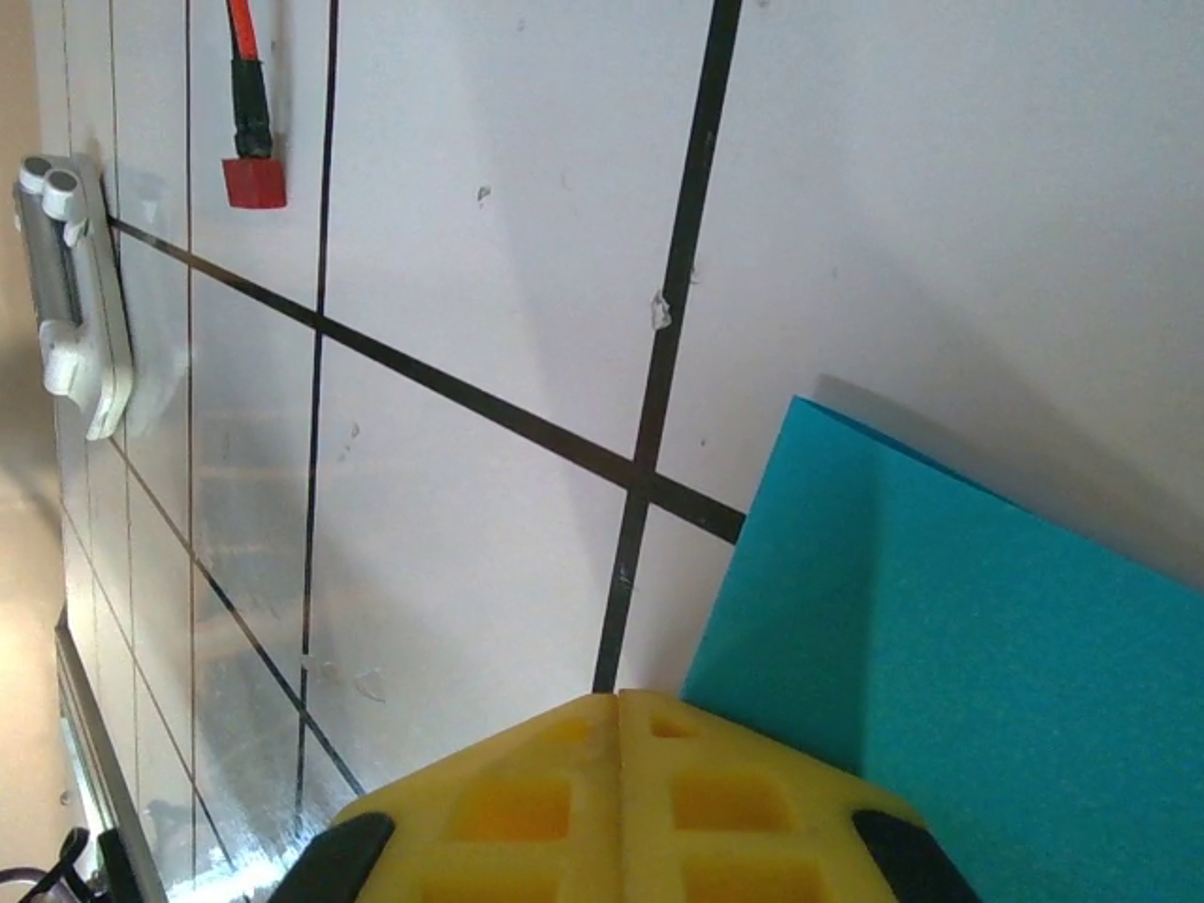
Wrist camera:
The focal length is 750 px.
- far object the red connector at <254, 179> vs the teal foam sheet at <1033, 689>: The red connector
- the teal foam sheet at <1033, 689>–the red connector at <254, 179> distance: 171 millimetres
